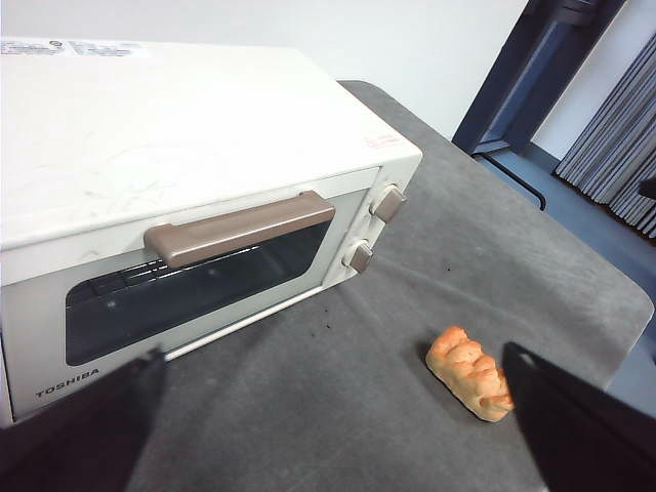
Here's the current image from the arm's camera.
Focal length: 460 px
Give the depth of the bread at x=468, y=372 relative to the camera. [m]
Approximately 0.492 m.

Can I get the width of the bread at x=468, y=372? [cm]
Close to 5.8 cm.

